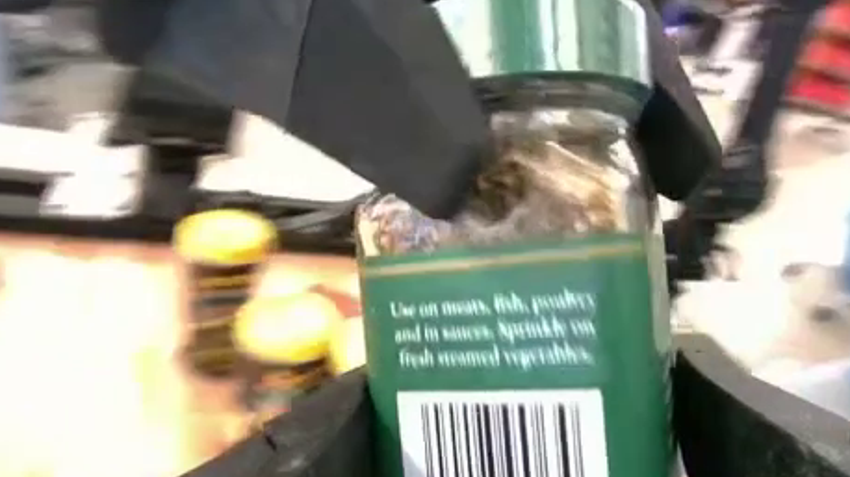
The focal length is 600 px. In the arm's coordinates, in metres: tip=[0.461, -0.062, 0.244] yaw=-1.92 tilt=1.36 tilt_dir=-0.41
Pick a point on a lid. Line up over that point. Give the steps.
Lid: pixel (548, 34)
Spot straight below the gripper: (529, 380)
Gap right in the picture: about -0.017 m (measured parallel to the ground, though from here the point appears right of the landing spot)
Gap up in the picture: about 0.001 m
Picture right, in the arm's axes = (cos(yaw), sin(yaw)) = (cos(-1.92), sin(-1.92)) = (-0.342, -0.940)
Picture up, in the arm's axes = (-sin(yaw), cos(yaw)) = (0.940, -0.342)
Move = gap right * picture right + gap up * picture up = -0.017 * (-0.342, -0.940) + 0.001 * (0.940, -0.342) = (0.007, 0.016) m
Target = tip + move = (0.461, -0.062) + (0.007, 0.016) = (0.468, -0.046) m
Distance to move = sqrt(0.007^2 + 0.016^2) = 0.017 m
Lined up already (within 0.02 m)? 0.017 < 0.02, so yes
